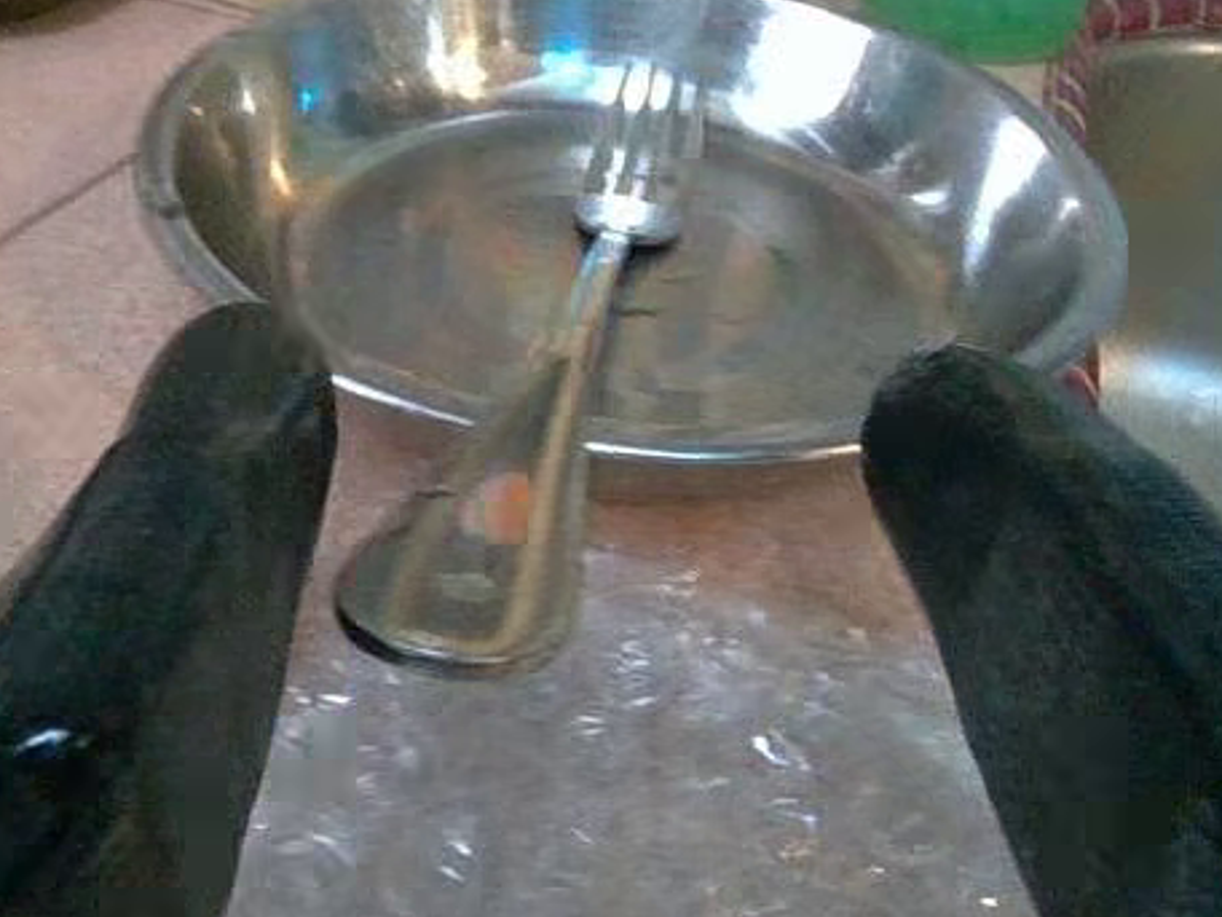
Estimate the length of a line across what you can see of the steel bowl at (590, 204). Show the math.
Real size ≈ 15.4 cm
Edges: (153, 111), (1109, 316)
Apparent size = √((1109 − 153)² + (316 − 111)²) = 978 px
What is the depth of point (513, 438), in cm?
13.7
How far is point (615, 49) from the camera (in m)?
0.242
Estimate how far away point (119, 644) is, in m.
0.060
